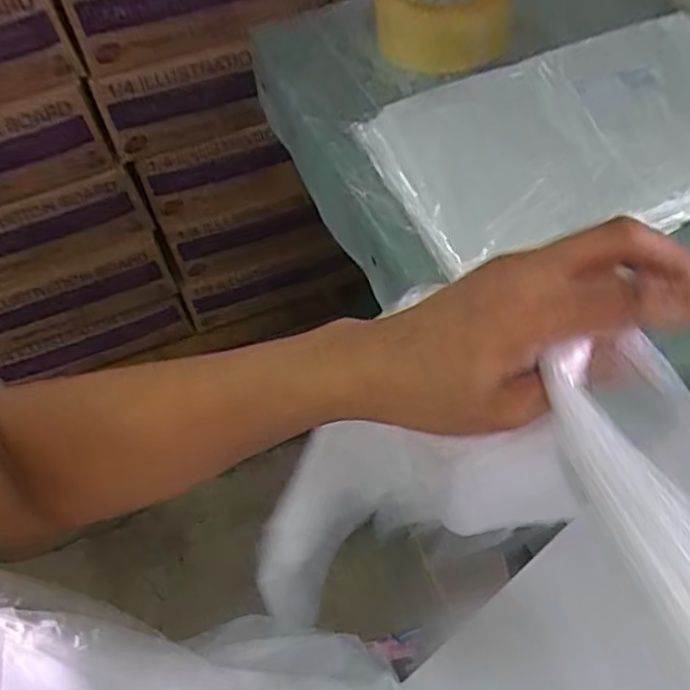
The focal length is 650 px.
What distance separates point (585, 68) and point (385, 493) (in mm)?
445

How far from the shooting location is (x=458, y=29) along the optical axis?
758mm

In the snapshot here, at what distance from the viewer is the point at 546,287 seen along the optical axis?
0.23 metres

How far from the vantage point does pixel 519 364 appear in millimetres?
231

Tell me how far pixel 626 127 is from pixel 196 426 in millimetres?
535

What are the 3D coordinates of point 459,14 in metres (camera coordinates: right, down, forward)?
(0.123, -0.321, 0.743)

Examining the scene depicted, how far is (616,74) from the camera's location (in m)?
0.63

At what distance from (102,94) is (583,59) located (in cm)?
84.3

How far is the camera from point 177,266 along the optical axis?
1.43 meters

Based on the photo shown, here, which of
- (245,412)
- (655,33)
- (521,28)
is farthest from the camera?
(521,28)

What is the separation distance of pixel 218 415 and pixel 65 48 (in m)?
1.11

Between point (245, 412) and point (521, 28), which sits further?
point (521, 28)

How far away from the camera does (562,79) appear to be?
645 mm

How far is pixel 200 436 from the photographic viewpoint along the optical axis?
11.48 inches

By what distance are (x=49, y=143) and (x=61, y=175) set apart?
5.3 centimetres

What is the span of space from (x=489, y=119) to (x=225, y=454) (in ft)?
1.58

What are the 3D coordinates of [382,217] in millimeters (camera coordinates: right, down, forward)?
(34, -97, 578)

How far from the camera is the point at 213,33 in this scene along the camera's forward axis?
120.8cm

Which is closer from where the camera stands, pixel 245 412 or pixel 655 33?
pixel 245 412

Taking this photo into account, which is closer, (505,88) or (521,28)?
(505,88)

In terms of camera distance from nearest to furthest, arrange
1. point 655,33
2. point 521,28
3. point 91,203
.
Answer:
point 655,33 → point 521,28 → point 91,203

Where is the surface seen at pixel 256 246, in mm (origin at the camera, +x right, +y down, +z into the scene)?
(-170, -174, 1403)

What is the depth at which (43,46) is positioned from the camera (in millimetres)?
1202
